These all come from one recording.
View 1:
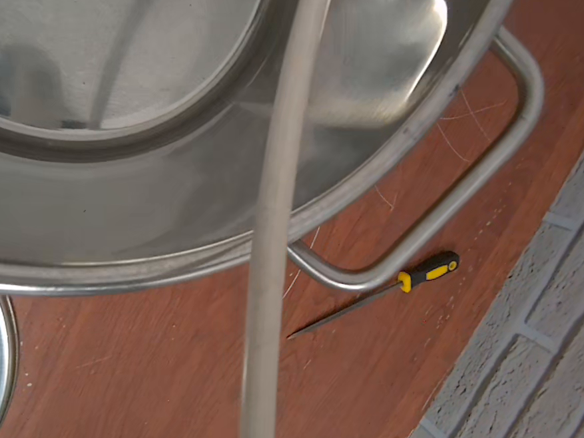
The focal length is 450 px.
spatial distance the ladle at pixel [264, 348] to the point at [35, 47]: 0.223m
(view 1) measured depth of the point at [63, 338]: 0.277m
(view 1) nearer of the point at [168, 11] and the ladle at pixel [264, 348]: The ladle at pixel [264, 348]
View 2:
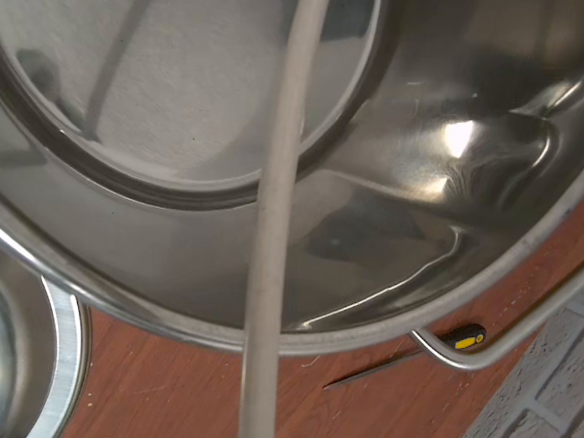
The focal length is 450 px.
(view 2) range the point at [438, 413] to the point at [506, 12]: 0.371m
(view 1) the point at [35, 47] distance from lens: 0.229m
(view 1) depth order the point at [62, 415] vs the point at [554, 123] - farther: The point at [554, 123]
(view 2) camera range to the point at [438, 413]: 0.465m
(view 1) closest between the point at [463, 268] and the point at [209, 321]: The point at [209, 321]
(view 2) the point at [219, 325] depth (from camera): 0.125m
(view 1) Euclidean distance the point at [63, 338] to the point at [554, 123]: 0.456m
